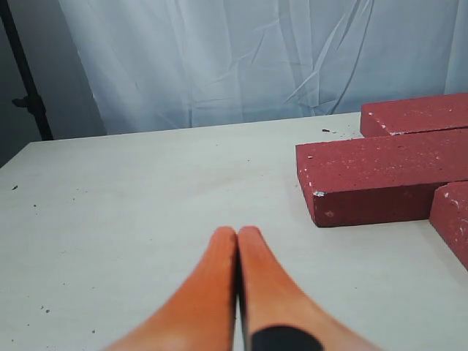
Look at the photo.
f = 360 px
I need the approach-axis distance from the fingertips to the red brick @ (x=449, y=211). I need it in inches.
8.4 inches
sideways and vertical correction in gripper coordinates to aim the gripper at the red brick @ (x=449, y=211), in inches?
Right 8.2 inches, down 3.9 inches
